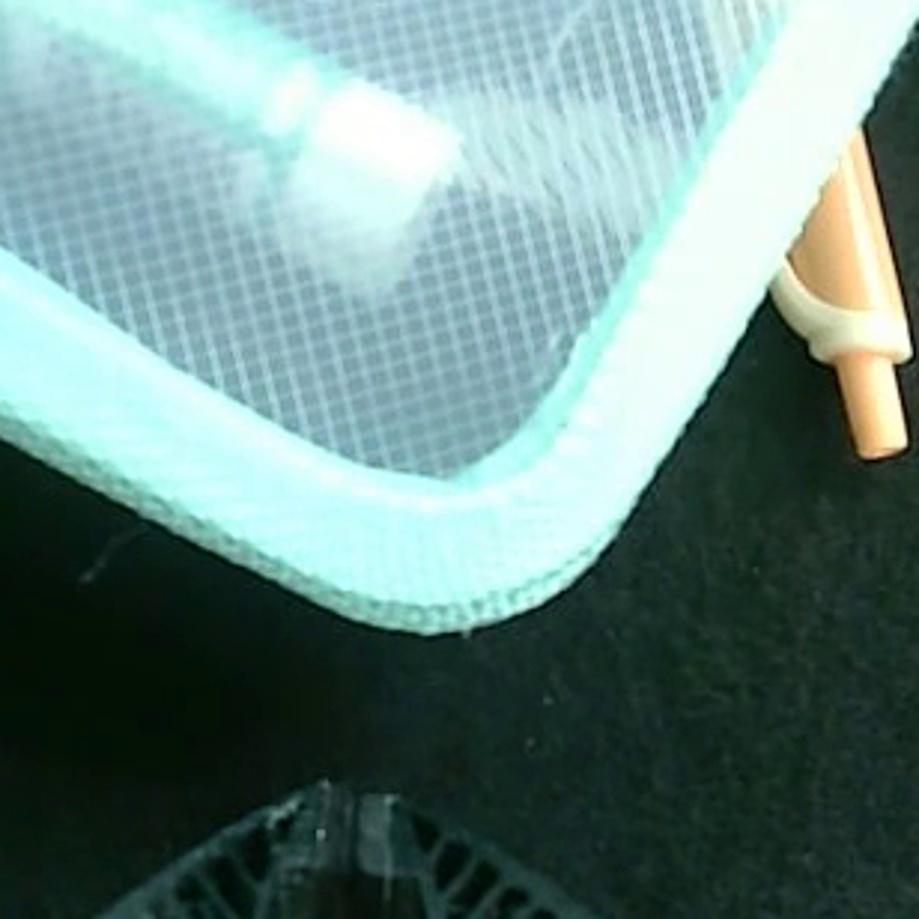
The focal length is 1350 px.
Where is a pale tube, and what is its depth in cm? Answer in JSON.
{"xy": [252, 99], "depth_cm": 16.3}
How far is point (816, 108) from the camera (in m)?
0.134
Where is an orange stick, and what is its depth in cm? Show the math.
Position in the image: (863, 326)
Edges: (779, 314), (899, 287)
Size in pixels = √((899 - 779)² + (314 - 287)²) = 123 px
True size ≈ 1.4 cm
Distance from the camera = focal length × true size / size in pixels = 1350 × 1.4 / 123 = 15.4 cm
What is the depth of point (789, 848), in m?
0.163
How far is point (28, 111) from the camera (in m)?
0.160
